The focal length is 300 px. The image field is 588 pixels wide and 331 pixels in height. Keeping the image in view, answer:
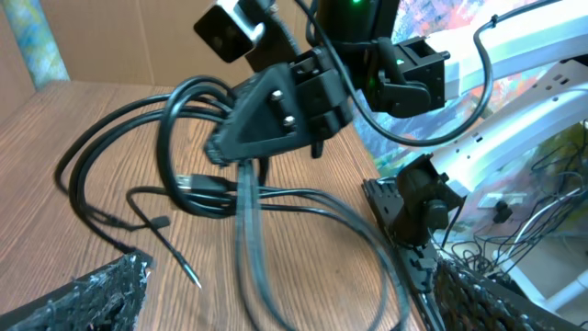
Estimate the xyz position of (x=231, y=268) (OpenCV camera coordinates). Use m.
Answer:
(-0.096, 0.155, 0.453)

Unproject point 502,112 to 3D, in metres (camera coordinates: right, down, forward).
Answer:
(0.275, -0.071, 0.393)

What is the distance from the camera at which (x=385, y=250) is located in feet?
1.708

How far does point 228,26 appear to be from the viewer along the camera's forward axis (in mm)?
228

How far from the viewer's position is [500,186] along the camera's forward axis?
1443 mm

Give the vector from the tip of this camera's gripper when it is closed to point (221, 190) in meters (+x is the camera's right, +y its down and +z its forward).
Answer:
(-0.051, -0.016, 0.116)

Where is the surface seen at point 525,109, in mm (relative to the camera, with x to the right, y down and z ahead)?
(292, -71, 373)

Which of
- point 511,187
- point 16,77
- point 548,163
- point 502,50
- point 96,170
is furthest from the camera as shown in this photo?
point 511,187

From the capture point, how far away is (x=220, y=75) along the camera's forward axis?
0.857 meters

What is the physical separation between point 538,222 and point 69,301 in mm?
1563

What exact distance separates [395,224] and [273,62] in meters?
0.363

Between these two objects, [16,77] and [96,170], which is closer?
[96,170]

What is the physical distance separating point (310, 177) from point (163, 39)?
0.533m

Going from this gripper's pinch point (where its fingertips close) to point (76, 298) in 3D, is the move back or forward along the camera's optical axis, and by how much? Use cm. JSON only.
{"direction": "back", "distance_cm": 2.9}

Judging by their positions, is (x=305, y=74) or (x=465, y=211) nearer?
(x=305, y=74)

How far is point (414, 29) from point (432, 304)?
76.3 cm

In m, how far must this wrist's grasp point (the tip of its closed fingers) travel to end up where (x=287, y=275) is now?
0.386

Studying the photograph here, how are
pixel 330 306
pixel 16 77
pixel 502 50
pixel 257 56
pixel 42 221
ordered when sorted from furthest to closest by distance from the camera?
pixel 16 77, pixel 42 221, pixel 330 306, pixel 502 50, pixel 257 56

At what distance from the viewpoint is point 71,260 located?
424 millimetres

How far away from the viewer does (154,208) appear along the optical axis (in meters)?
0.517

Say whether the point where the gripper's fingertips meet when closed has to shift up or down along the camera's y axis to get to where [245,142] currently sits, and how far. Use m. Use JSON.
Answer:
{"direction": "up", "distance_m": 0.050}

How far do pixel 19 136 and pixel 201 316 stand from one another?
21.75 inches

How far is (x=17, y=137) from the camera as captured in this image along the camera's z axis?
60.4 centimetres

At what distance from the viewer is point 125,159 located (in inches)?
23.58

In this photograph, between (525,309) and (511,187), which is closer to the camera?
(525,309)

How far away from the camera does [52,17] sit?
0.703 m

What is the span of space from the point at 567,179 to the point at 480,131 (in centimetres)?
145.4
